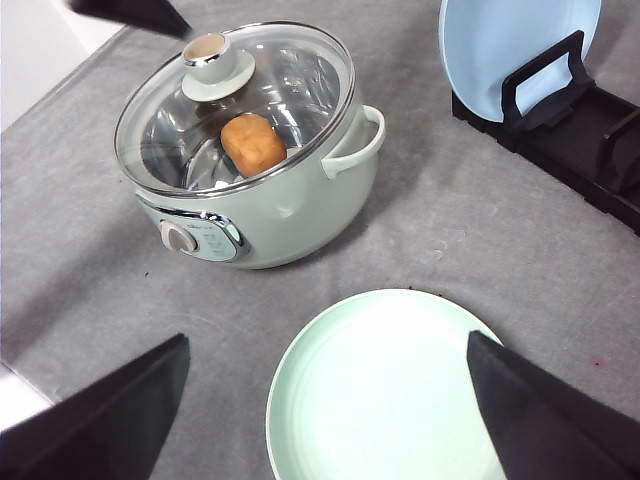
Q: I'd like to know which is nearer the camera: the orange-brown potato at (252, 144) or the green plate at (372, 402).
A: The green plate
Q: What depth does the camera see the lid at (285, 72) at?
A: Around 50.8 cm
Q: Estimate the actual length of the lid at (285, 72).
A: Around 23.9 cm
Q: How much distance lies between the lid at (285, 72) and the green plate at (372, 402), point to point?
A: Around 35.9 cm
